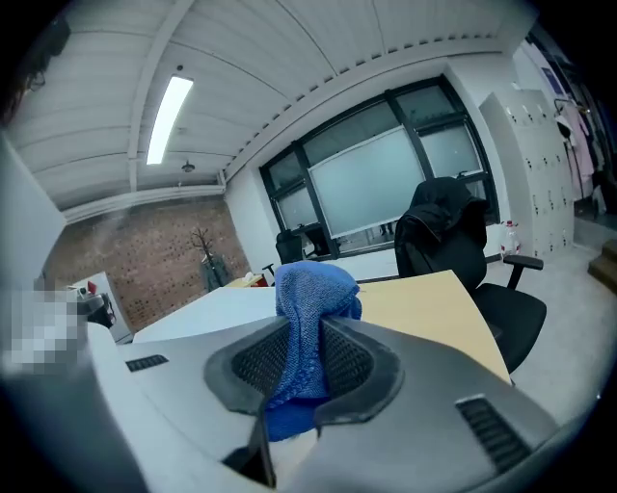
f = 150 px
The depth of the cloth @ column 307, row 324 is 8.7 cm.
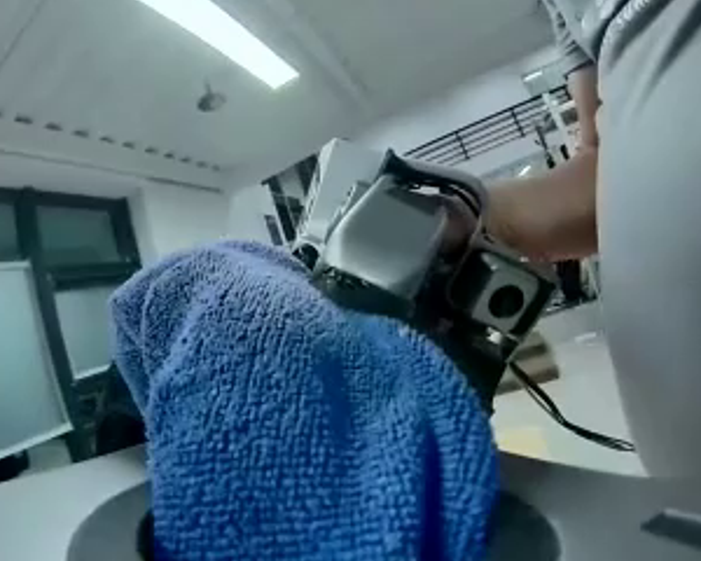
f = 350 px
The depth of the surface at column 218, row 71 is 219.7 cm.
